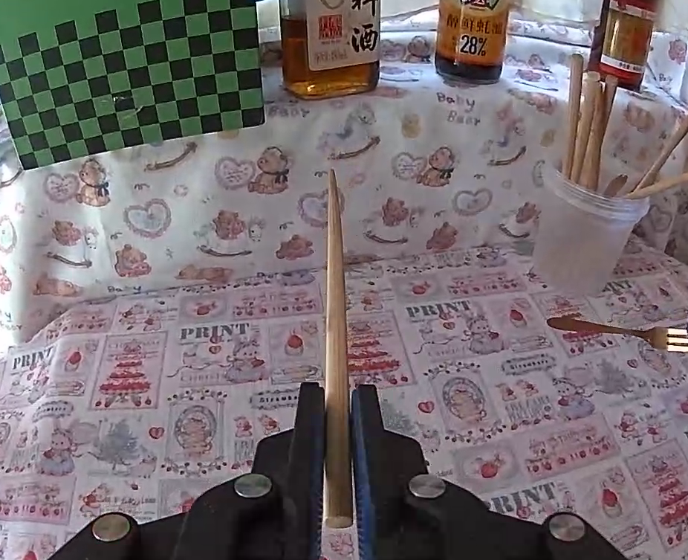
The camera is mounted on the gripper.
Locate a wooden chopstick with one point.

336,318

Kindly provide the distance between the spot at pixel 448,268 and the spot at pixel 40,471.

~0.359 metres

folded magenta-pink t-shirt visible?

no

